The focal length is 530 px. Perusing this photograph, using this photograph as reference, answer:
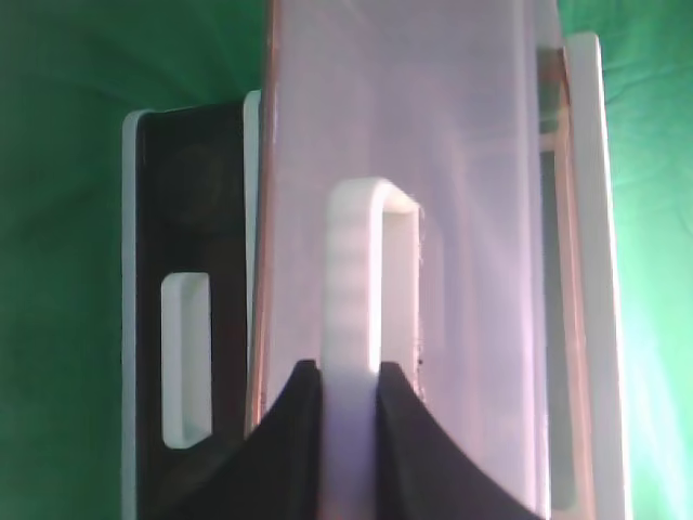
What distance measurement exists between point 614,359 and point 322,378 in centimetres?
20.2

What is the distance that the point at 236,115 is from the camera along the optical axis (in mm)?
330

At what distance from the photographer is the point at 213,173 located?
1.085 ft

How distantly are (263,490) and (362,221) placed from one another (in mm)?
54

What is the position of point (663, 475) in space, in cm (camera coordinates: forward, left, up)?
(44.8, -26.3, -19.7)

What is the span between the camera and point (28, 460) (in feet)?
0.89

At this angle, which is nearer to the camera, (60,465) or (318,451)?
(318,451)

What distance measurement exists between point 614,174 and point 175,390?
39.4 cm

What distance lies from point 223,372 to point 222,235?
0.264 ft

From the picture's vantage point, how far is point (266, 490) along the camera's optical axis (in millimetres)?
69

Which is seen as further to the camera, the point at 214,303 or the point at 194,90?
the point at 194,90

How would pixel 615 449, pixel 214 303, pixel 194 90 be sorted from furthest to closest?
pixel 194 90 > pixel 214 303 > pixel 615 449

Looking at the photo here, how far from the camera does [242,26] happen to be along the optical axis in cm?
50.9

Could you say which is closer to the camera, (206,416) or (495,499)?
(495,499)

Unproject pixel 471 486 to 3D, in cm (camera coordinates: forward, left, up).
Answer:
(7.1, -1.6, -3.3)

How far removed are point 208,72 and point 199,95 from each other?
0.03 meters

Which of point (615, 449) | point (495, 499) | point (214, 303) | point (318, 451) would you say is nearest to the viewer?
point (495, 499)

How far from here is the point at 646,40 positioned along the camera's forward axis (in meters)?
0.46

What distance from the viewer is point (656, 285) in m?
0.45

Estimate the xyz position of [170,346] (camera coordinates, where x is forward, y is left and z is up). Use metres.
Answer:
(0.290, 0.097, -0.058)

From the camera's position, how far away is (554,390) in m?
0.26

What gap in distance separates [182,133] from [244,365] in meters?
0.15

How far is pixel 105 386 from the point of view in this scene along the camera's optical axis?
31.9cm
